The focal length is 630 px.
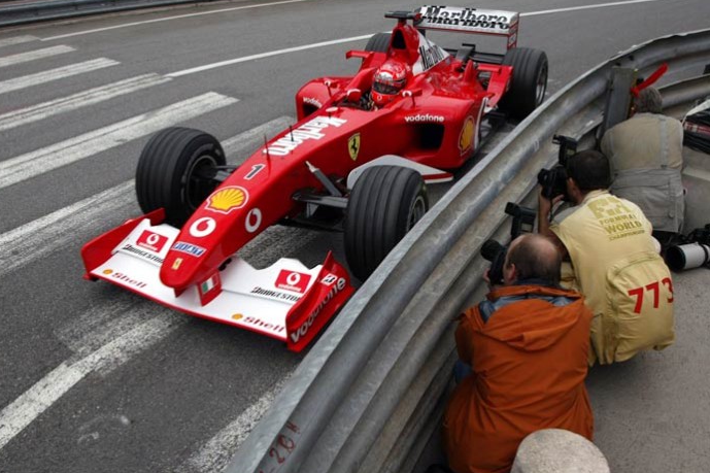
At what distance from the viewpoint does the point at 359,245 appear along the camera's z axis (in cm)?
386

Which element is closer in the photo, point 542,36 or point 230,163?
point 230,163

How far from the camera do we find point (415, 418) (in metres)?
2.76

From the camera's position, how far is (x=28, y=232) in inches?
189

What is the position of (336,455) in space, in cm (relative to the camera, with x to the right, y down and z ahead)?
(-6, 73, 208)

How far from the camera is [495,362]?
2.61 metres

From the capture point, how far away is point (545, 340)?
8.39 feet

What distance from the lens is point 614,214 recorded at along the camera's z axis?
3.33 m

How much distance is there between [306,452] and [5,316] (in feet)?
9.03

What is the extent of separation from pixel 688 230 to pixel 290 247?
9.58 ft

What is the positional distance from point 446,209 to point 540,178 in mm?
1181

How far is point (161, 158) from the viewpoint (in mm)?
4398

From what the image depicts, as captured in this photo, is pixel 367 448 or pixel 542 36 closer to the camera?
pixel 367 448

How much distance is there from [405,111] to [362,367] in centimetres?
329

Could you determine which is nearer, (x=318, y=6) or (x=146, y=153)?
(x=146, y=153)

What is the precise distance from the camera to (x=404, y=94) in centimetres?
527

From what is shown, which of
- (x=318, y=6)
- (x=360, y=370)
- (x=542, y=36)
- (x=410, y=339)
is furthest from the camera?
(x=318, y=6)

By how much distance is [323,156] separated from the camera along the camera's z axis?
4401mm

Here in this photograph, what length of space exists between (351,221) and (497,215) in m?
0.88

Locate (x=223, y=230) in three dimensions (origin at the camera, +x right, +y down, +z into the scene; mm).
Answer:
(-783, -36, 3749)

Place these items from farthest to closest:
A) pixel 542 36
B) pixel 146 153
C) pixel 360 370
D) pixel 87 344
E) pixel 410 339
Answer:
pixel 542 36, pixel 146 153, pixel 87 344, pixel 410 339, pixel 360 370

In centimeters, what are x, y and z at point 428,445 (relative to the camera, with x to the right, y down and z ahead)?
(35, 99, 294)

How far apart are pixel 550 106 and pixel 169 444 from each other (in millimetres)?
3224
